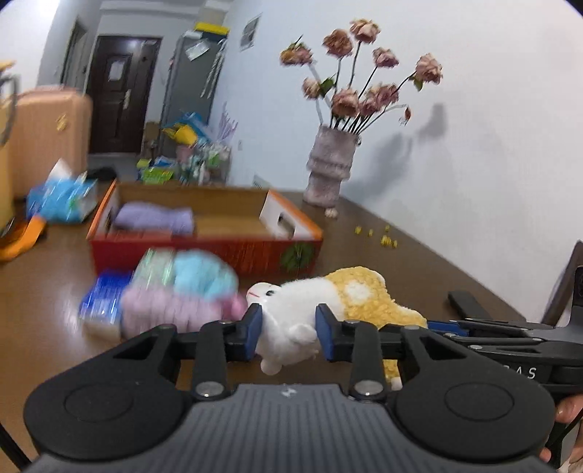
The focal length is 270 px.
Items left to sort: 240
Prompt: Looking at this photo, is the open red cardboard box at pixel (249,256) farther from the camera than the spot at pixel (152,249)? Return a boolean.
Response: True

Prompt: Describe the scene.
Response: A black gripper reaches over a dark tabletop, with crumpled white and yellow items by its fingers. Behind them are soft-looking purple, blue and green bundles and an open reddish box. A vase of pinkish flowers stands further back, with a dark door in the background.

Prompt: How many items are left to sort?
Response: 240 items

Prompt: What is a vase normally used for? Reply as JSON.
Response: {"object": "vase", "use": "holding flowers"}

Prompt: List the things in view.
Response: There is a black gripper, crumpled white and yellow items, coloured soft bundles, an open box, a vase of flowers and a door.

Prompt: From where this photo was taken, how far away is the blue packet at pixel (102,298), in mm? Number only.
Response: 235

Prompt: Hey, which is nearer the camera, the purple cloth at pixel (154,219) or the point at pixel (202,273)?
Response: point at pixel (202,273)

